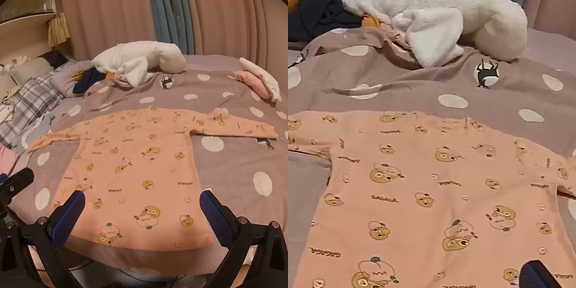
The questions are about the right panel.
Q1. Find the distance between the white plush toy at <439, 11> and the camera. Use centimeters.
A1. Depth: 67.8 cm.

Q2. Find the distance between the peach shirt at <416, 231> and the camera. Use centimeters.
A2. Depth: 32.3 cm.

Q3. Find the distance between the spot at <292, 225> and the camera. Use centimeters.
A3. Depth: 28.8 cm.

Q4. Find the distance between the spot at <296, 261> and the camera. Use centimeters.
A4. Depth: 25.3 cm.

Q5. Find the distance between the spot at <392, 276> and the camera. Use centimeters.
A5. Depth: 26.7 cm.

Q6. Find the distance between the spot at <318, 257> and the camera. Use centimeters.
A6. Depth: 26.1 cm.

